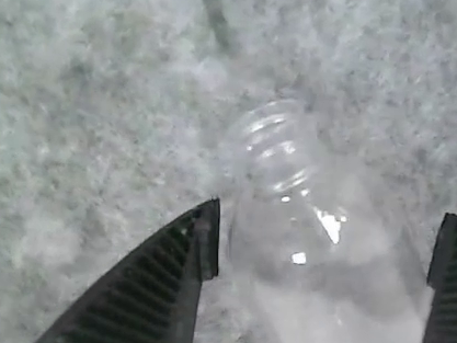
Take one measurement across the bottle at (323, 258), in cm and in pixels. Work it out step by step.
Physical size ≈ 4.8 cm
Edges: (250, 306), (381, 221)
Size in the image = sqrt((381 - 250)^2 + (306 - 221)^2) = 156 px
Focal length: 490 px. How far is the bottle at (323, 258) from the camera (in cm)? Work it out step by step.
Depth = focal length * physical size / size in the image = 490 * 4.8 / 156 = 15.1 cm
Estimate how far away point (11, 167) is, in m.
0.132
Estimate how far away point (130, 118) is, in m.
0.127
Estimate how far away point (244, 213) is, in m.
0.139
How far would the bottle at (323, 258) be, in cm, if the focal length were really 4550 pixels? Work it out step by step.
Depth = focal length * physical size / size in the image = 4550 * 4.8 / 156 = 140.0 cm
